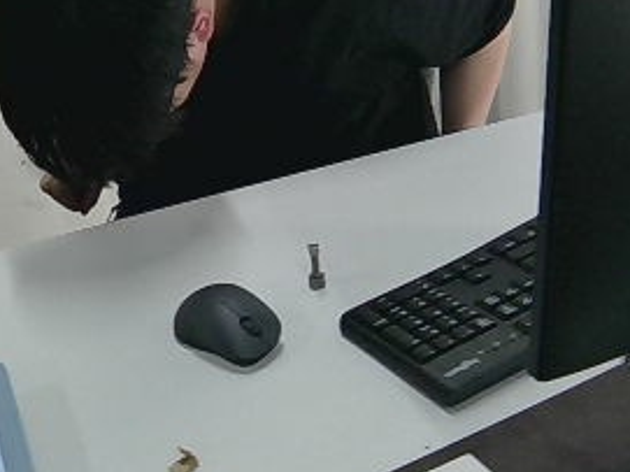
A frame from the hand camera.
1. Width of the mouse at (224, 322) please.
0.090 metres
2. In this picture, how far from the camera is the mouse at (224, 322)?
0.894 metres
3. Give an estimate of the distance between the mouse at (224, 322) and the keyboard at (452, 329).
0.183 metres
